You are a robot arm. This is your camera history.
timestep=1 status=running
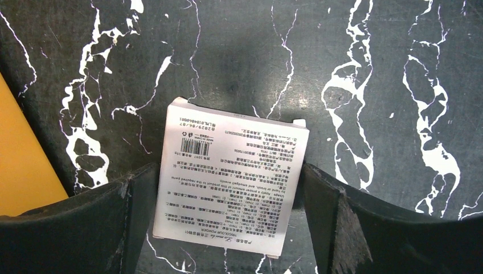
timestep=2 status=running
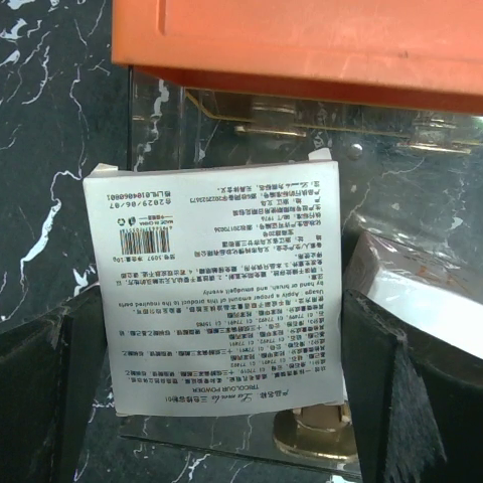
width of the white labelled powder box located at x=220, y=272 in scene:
0.07 m.
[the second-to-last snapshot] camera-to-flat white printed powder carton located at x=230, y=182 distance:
0.14 m.
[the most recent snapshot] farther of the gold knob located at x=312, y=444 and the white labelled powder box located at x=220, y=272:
The gold knob.
